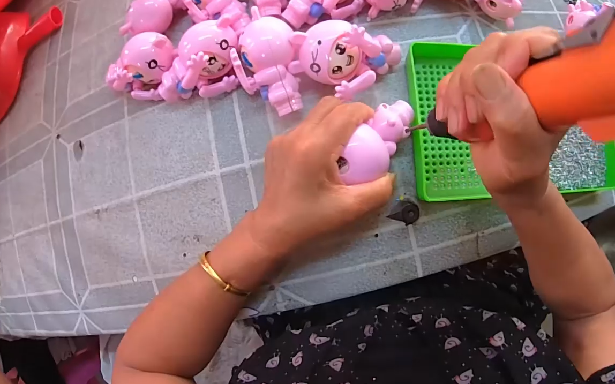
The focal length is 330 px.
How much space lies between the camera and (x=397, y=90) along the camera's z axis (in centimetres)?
29.8

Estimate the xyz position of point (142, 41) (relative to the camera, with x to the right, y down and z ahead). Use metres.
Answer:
(-0.166, -0.145, 0.271)

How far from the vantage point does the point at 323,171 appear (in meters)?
0.23

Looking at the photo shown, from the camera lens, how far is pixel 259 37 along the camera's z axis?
261mm

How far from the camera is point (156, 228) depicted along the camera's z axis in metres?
0.32

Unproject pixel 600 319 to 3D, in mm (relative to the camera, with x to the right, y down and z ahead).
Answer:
(255, 117, 188)

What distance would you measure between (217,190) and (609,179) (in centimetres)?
42.3

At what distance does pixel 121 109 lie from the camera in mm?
326

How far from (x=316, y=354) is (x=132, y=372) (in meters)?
0.17

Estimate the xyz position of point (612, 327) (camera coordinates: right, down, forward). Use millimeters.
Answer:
(256, 121, 172)

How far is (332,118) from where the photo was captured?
0.24 m

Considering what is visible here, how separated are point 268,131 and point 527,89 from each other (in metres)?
0.23

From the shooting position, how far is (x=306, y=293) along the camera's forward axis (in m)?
0.30

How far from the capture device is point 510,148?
0.422 ft

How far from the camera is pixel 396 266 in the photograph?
293 millimetres
